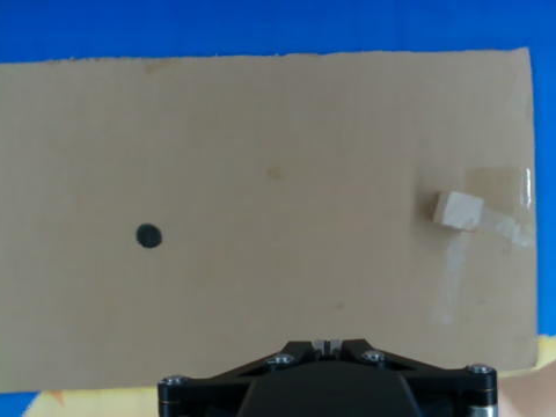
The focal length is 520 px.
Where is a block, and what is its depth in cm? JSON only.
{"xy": [459, 207], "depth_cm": 45.8}
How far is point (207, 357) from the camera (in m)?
0.461
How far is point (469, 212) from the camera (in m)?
0.466
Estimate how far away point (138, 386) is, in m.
0.459
